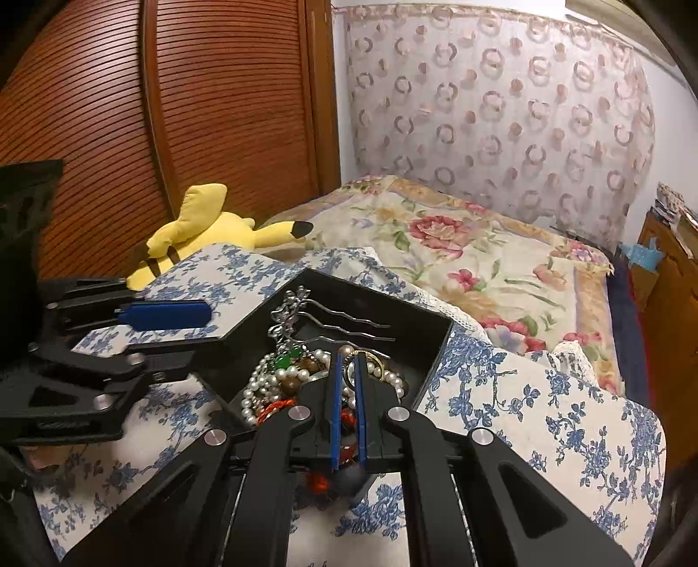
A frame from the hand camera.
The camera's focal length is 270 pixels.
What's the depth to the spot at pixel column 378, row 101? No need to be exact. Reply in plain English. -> The depth is 1641 mm.
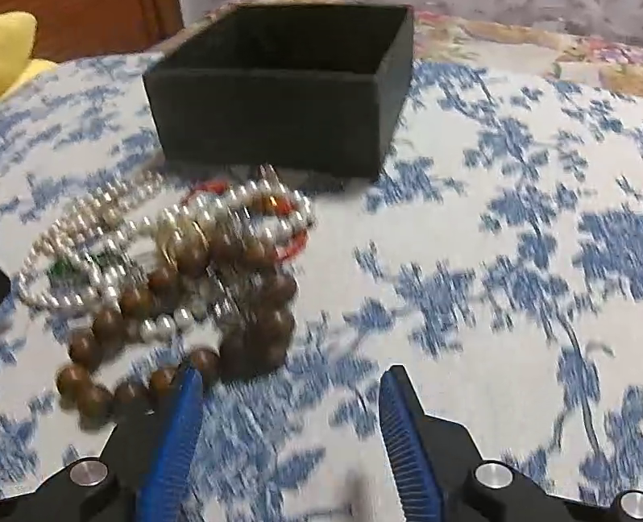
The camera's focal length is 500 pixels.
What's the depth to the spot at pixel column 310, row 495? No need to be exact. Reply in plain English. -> The depth is 138 mm.
